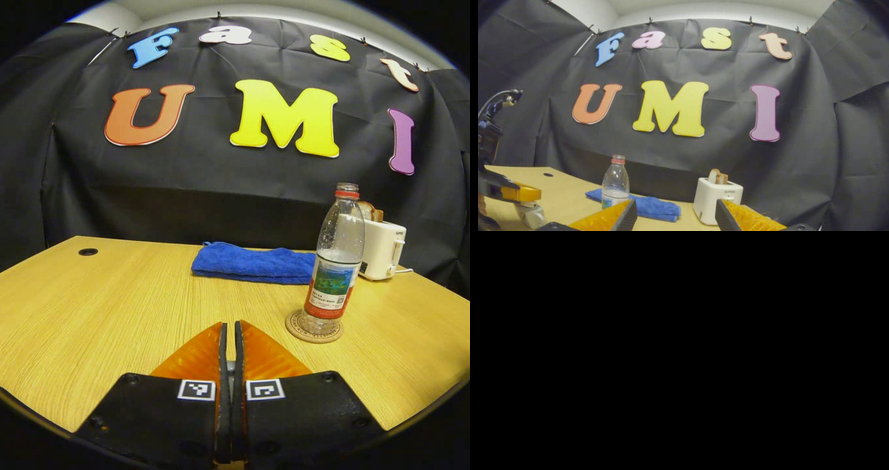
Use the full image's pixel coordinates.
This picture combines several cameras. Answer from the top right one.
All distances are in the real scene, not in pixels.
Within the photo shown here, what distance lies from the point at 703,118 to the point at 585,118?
0.71 meters

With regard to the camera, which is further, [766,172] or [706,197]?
[766,172]

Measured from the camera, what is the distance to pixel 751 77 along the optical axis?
30.81 inches

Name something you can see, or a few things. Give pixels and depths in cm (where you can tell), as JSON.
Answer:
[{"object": "bottle", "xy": [615, 181], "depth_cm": 29.5}, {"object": "small white teapot", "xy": [532, 217]}]

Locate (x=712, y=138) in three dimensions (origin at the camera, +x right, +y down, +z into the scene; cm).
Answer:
(13.2, 11.7, 71.3)

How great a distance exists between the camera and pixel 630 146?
761 millimetres

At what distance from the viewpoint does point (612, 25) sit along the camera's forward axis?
153.8 centimetres

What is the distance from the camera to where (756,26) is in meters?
0.93

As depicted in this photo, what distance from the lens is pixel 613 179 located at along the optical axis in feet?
0.97

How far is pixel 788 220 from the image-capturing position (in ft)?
1.55

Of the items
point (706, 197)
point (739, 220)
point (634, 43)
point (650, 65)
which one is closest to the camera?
point (739, 220)

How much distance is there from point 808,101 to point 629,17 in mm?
2215

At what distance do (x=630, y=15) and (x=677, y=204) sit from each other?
7.916ft

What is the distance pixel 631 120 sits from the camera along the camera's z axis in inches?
32.32

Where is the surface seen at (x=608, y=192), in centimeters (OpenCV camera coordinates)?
(-16.4, 18.5, 27.9)

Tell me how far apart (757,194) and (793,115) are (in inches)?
18.28

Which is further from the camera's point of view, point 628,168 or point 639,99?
point 639,99

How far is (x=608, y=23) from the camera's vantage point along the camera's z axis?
153.8 centimetres
